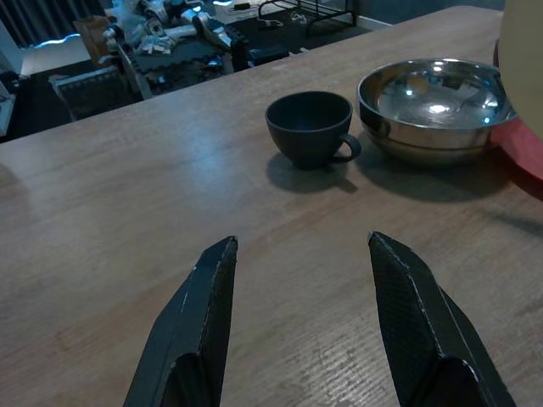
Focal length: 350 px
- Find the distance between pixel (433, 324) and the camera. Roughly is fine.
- 0.07 meters
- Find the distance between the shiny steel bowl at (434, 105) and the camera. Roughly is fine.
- 0.38 meters
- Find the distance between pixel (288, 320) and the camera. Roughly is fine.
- 0.26 meters
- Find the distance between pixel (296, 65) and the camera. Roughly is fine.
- 0.65 meters
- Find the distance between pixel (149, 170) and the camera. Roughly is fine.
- 0.45 meters
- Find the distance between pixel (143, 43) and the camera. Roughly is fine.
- 1.49 meters
